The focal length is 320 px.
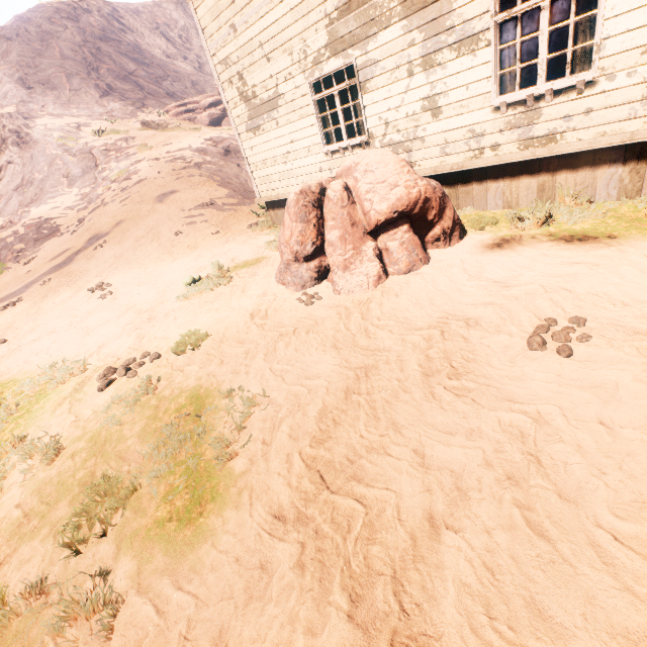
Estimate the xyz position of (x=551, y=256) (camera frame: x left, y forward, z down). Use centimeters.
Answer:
(-314, 445, -92)

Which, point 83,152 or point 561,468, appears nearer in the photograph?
point 561,468

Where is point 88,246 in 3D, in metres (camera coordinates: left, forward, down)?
(10.68, 14.70, -3.51)

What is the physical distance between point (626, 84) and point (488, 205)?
2.45m

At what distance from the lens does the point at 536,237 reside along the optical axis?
5.07 meters

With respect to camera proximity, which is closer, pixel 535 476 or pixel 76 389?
pixel 535 476

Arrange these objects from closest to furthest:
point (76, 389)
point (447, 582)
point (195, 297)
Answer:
point (447, 582), point (76, 389), point (195, 297)

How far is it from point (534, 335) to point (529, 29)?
14.9 meters

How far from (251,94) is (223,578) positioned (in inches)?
411

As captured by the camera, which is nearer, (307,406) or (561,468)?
(561,468)

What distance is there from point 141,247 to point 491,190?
12.4m

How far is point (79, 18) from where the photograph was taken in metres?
38.1

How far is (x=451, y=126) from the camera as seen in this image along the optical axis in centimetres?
621

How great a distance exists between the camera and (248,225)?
12.5 meters

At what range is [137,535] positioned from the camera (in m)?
2.49

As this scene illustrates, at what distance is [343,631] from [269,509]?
0.90 metres

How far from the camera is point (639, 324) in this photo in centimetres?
296

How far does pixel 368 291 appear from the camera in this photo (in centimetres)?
504

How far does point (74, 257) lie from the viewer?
1406 cm

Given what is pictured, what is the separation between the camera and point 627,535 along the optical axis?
5.64 feet

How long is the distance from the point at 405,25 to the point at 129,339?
7607mm

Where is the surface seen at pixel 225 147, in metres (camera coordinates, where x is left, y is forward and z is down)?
(6.92, 22.94, -12.51)

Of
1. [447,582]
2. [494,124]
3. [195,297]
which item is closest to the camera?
[447,582]
